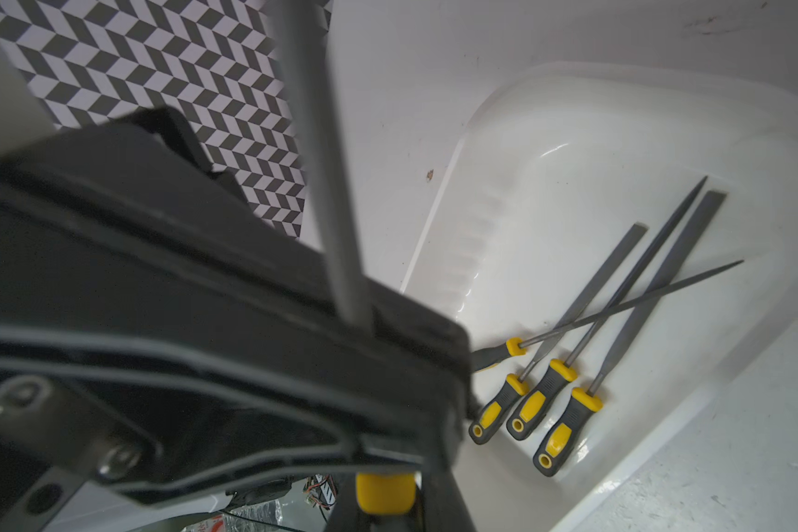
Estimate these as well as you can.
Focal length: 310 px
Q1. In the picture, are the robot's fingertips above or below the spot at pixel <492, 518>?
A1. above

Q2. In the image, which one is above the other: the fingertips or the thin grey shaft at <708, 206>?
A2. the thin grey shaft at <708, 206>

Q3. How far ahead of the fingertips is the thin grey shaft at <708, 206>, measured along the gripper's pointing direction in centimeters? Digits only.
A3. 9.1

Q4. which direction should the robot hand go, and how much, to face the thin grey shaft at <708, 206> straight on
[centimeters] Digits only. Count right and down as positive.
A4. 16.7, -5.2

